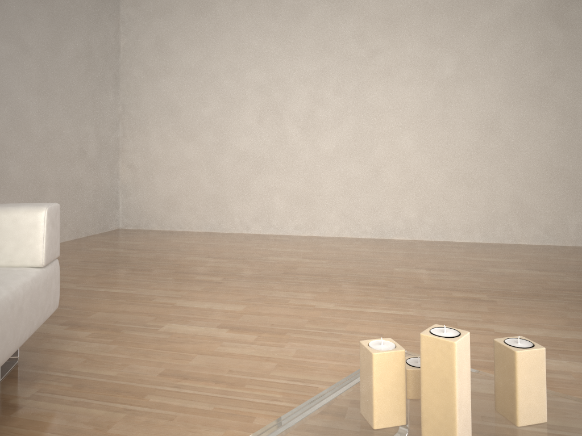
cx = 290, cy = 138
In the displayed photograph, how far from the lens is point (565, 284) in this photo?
112 inches

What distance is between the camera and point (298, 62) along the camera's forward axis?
4.69 metres

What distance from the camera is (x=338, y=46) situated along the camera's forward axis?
4596 millimetres

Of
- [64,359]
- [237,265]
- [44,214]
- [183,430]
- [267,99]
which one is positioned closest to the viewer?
[183,430]

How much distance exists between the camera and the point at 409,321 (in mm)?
2229

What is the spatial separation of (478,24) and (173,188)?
3.25 meters

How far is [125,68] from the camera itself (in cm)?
519

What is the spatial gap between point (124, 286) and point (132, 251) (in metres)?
1.11

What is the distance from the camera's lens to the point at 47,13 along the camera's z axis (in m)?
4.21

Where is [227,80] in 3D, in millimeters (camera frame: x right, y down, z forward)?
(-621, -571, 4881)

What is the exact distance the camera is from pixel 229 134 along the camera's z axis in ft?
15.9

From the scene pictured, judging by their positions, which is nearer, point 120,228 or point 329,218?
point 329,218

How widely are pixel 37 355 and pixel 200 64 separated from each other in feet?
11.3

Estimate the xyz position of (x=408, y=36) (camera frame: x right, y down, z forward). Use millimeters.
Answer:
(1045, -913, 4433)

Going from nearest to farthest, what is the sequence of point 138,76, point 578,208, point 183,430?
point 183,430 < point 578,208 < point 138,76

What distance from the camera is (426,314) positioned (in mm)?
2323

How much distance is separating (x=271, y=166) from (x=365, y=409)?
3.82m

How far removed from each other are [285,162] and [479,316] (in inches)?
104

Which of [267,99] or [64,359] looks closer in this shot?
[64,359]

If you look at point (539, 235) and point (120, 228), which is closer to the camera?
point (539, 235)

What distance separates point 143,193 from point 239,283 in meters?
2.51

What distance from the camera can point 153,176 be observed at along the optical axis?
5.06m

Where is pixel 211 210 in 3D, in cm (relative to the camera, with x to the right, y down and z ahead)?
(-78, 71, 488)
